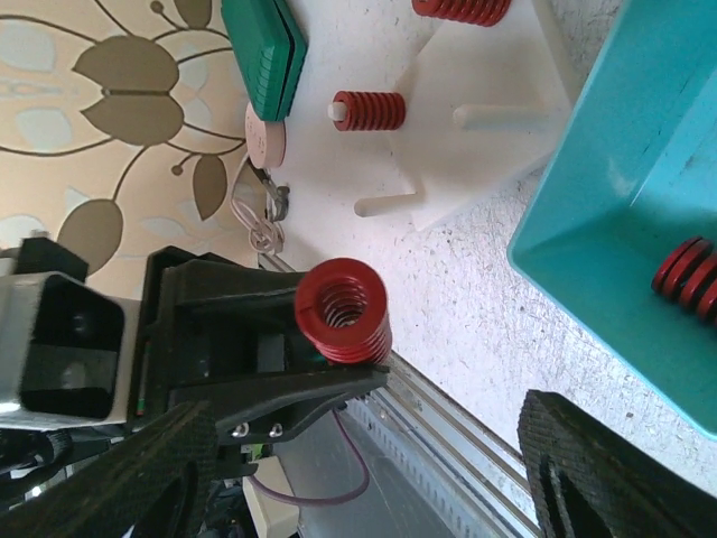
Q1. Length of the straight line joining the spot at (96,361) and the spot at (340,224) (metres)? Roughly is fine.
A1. Around 0.37 meters.

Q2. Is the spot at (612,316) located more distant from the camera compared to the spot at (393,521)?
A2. nope

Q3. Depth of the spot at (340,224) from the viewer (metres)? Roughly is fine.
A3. Estimated at 0.51 meters.

